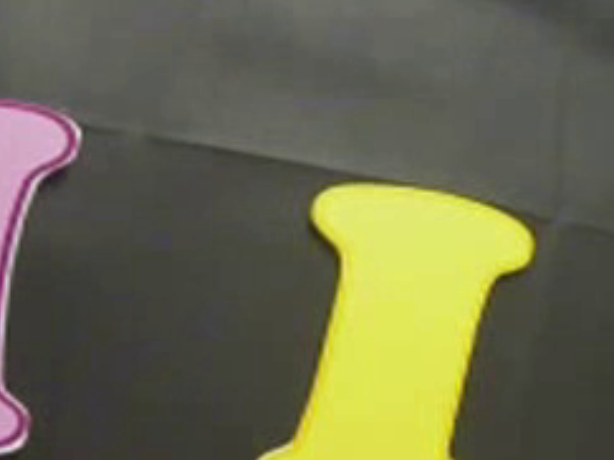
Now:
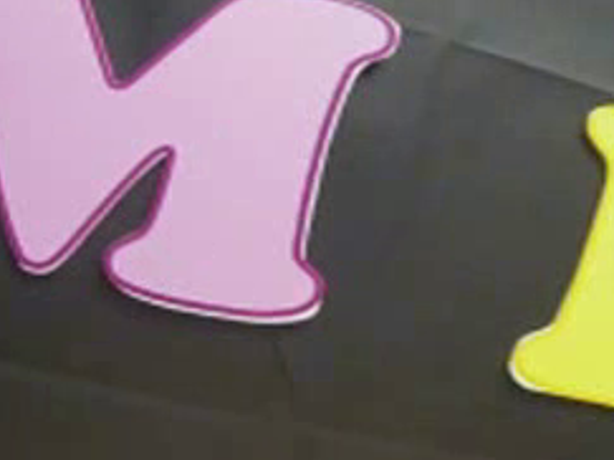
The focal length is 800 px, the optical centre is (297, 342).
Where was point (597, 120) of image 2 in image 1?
[327, 204]
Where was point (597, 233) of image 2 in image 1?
[338, 332]
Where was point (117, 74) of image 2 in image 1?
out of view
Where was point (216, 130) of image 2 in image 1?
out of view
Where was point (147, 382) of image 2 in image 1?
out of view
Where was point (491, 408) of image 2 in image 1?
out of view
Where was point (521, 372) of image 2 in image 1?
out of view
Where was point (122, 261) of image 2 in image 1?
out of view
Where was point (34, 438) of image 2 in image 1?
out of view
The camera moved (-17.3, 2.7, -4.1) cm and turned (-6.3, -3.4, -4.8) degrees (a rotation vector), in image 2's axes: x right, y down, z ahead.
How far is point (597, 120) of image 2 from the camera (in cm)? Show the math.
Same point in image 1: (327, 204)
Lens distortion: too large to triangulate
Depth ≈ 58.2 cm
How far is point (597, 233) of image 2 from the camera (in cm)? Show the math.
Same point in image 1: (338, 332)
Lens distortion: too large to triangulate
Depth ≈ 58.4 cm
